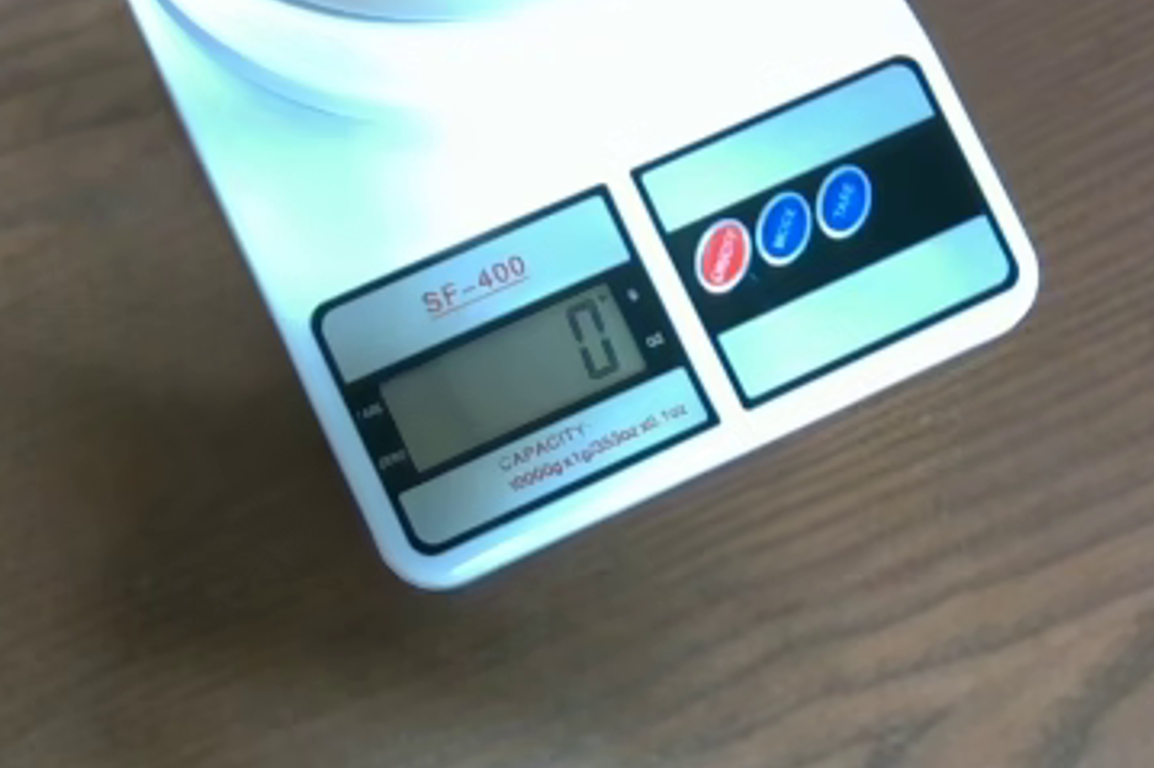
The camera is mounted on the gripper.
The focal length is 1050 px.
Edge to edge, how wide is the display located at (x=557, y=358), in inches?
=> 0.8 inches
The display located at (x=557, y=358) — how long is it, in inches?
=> 2.0 inches
